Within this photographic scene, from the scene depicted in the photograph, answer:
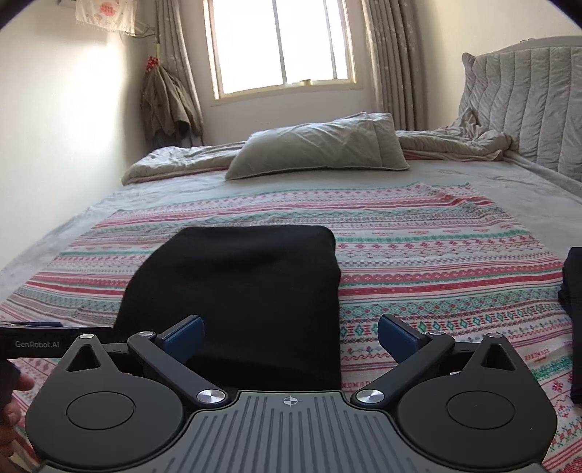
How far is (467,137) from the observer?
113.2 centimetres

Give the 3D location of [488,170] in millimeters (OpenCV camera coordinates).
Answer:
(721, -305, 782)

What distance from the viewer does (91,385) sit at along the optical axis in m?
0.050

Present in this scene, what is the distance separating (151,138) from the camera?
6.953 feet

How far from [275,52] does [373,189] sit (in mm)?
2289

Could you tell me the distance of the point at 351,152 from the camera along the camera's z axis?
0.858 meters

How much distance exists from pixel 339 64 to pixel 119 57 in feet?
6.787

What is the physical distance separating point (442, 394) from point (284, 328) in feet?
0.641

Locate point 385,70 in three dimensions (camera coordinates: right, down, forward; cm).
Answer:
(80.8, -161.9, 191.0)

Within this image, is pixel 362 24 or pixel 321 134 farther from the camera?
pixel 362 24

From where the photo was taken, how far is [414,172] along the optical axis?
2.624 ft

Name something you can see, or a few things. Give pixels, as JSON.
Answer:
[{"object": "window", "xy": [283, 47]}]

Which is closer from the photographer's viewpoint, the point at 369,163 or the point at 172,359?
the point at 172,359

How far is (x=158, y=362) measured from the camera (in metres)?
0.068

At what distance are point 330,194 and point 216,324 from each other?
20.11 inches

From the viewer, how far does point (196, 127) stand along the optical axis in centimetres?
221.6

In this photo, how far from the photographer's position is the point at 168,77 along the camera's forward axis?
1.887 metres

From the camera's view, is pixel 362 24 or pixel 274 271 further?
pixel 362 24
